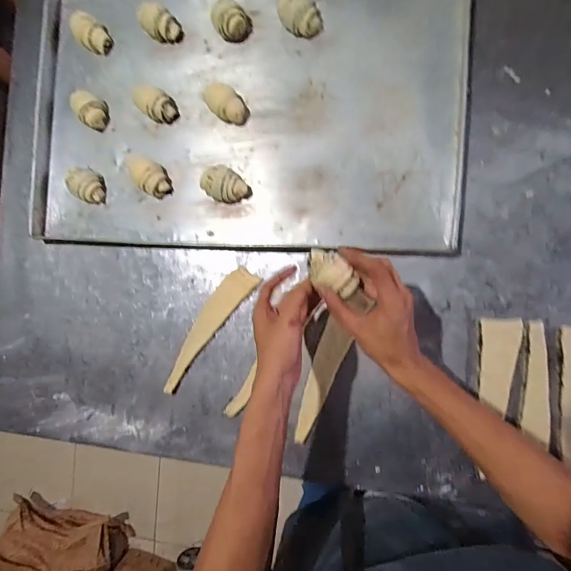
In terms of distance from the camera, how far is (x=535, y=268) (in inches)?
19.76

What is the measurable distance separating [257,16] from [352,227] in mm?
377

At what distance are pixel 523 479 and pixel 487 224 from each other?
334mm

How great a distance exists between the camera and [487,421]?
358mm

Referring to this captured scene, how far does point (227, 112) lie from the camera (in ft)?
1.813

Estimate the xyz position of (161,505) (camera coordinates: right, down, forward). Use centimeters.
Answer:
(-50.3, 88.6, 143.0)

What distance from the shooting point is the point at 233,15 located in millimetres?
540

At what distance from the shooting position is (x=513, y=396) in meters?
0.502

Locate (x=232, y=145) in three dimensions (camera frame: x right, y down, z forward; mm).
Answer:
(-85, -226, 572)

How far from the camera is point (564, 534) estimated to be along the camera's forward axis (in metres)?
0.313

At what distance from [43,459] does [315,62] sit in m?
1.833

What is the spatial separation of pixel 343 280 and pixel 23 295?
0.582 meters

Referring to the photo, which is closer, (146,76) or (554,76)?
(554,76)

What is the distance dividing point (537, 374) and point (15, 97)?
0.963m

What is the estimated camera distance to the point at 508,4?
503 millimetres

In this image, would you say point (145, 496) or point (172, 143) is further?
point (145, 496)

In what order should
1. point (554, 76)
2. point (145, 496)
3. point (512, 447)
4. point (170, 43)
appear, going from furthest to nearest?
point (145, 496) → point (170, 43) → point (554, 76) → point (512, 447)

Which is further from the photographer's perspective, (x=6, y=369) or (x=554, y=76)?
(x=6, y=369)

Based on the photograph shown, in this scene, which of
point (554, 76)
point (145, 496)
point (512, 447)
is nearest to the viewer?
point (512, 447)

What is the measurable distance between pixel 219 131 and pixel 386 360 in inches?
17.41

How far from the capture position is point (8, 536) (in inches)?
47.83

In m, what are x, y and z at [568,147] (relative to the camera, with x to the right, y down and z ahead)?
(0.398, -0.194, 0.500)

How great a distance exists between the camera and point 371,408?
54.5 centimetres
